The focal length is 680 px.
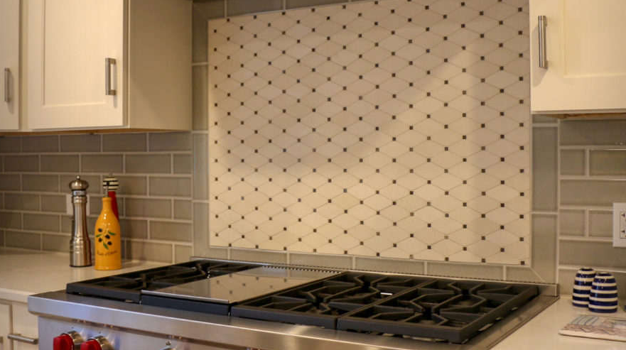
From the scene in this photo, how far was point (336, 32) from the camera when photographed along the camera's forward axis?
209cm

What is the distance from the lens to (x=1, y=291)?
2035mm

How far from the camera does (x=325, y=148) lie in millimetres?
2123

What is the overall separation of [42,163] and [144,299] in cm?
135

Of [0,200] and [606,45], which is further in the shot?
[0,200]

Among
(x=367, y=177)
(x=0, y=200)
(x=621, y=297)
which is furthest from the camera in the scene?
(x=0, y=200)

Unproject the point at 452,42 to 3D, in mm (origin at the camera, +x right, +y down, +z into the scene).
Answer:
(394, -376, 1894)

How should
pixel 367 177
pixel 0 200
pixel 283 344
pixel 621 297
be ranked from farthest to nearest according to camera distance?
pixel 0 200 > pixel 367 177 > pixel 621 297 > pixel 283 344

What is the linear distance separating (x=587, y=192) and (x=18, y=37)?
6.40 feet

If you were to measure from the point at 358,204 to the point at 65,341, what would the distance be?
899 mm

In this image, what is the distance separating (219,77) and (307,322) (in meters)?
1.14

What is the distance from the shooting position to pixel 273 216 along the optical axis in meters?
2.24

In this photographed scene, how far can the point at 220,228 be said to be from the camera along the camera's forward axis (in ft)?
7.69

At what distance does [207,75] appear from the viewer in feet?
7.76

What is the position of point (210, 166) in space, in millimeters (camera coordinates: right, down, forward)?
(-355, -30, 2356)

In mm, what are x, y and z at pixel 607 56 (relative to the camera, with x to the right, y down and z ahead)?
(627, -252, 1414)

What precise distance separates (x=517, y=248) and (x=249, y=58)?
1.07 metres

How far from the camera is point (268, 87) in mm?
2231

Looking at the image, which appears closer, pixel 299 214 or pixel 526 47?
pixel 526 47

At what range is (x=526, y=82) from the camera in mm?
1793

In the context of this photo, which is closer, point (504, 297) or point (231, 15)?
point (504, 297)

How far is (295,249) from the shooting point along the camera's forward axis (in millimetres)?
2196

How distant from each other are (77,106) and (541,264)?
152cm
